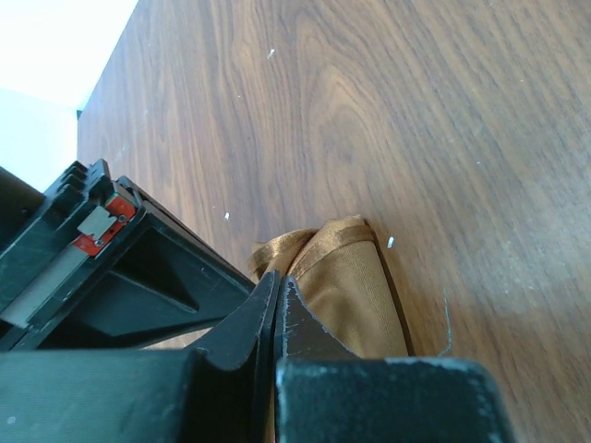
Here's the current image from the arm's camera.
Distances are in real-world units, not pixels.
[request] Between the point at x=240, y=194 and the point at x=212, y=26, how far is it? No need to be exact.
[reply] 17 centimetres
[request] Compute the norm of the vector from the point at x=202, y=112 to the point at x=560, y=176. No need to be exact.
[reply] 27 centimetres
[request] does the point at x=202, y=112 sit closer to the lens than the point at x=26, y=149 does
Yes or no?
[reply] yes
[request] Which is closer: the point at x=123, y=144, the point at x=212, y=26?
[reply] the point at x=212, y=26
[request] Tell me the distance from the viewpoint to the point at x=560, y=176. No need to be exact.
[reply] 13 centimetres
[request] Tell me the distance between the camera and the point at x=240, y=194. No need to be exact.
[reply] 26 centimetres
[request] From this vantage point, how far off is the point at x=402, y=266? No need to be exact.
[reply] 17 centimetres
